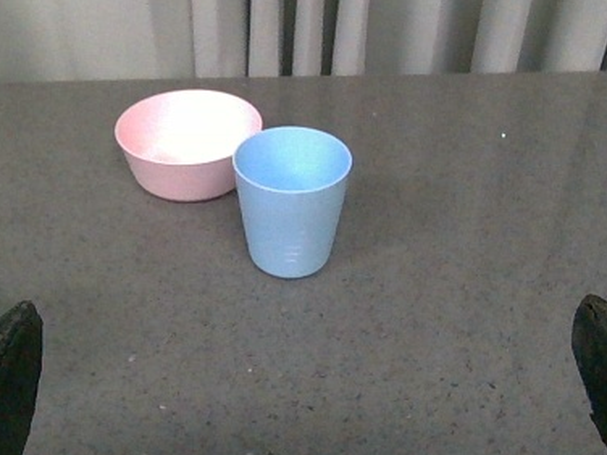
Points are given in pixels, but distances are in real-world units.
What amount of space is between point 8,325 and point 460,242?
42.5 cm

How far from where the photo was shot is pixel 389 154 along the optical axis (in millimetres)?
577

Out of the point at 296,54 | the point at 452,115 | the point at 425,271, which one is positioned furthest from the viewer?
the point at 296,54

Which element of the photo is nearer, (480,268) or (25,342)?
(25,342)

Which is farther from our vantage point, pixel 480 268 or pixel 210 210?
pixel 210 210

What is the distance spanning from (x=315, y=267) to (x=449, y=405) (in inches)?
4.93

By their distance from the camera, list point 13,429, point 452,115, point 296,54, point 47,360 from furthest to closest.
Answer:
point 296,54
point 452,115
point 47,360
point 13,429

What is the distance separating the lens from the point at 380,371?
38.6 centimetres

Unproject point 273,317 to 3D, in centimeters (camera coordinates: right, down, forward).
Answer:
(-2.0, 5.6, 41.6)

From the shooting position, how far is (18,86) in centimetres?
66.4

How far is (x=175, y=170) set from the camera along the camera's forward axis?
1.565 feet

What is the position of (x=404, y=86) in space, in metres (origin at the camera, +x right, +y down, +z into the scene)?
(0.107, -0.152, 0.690)

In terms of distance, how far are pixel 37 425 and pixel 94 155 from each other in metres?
0.275

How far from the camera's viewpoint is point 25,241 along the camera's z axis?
0.463 meters

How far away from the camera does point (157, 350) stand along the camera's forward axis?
0.388 metres

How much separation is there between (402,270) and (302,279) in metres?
0.071

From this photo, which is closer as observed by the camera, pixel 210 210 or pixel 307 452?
pixel 307 452

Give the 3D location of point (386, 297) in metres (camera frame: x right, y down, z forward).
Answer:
(0.054, 0.045, 0.434)

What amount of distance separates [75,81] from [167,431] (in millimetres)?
457

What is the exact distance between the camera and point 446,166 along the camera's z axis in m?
0.563

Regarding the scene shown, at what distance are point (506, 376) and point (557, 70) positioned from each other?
1.507 feet

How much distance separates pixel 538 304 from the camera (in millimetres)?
436

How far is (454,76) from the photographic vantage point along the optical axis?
28.05 inches
